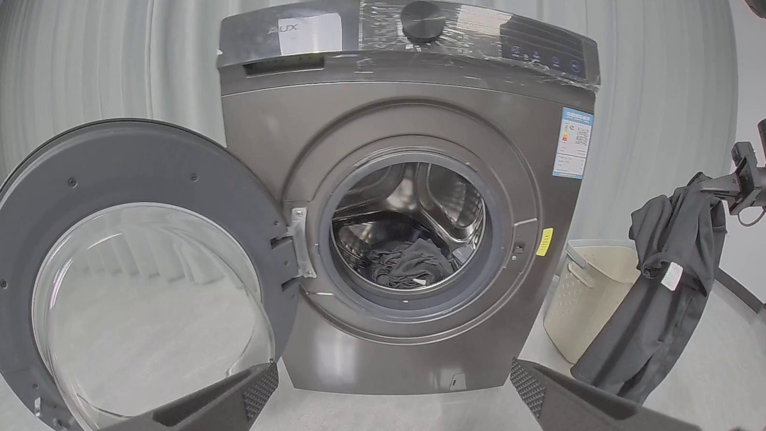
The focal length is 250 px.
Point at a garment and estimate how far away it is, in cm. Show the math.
Pixel: (400, 264)
Endpoints: (369, 268), (449, 260)
Span in the image = sqrt((449 - 369)^2 + (268 - 260)^2) = 80 px
Real span ≈ 19.7 cm
Distance from the camera = focal length * real span / span in the image = 250 * 19.7 / 80 = 61.6 cm
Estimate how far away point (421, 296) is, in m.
0.524
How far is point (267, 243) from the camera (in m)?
0.327
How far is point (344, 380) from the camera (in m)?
0.573
